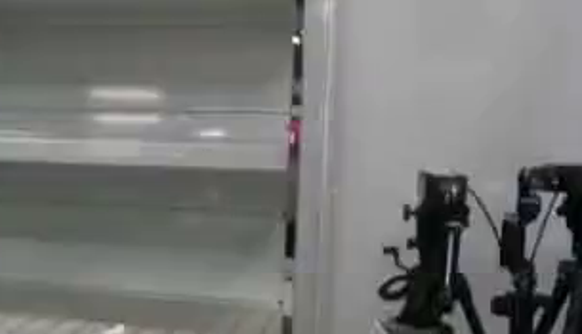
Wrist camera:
Does the spot at [476, 243] appear closer to the camera than the spot at [447, 182] in this picture?
[A] Yes
[B] No
Answer: [B]
Give the depth of the spot at [81, 94] relative to the camera.
[A] 2.79 m
[B] 1.51 m
[C] 0.44 m
[D] 0.82 m
Answer: [B]
camera to the spot at [182, 20] distance pls
[A] 3.20 m
[B] 1.48 m
Answer: [B]
Quick one: depth of the spot at [380, 186]?
[A] 1.56 m
[B] 2.75 m
Answer: [A]
Estimate depth: the spot at [220, 67].
[A] 2.66 m
[B] 1.47 m
[C] 4.83 m
[D] 0.81 m
Answer: [B]
How far is the spot at [16, 109] from where the picture was taken?
[A] 2.77 m
[B] 1.53 m
Answer: [B]
Work out how far the spot at [447, 182] is from the spot at [16, 109].
[A] 1.06 m
[B] 0.37 m
[C] 0.22 m
[D] 0.63 m
Answer: [A]
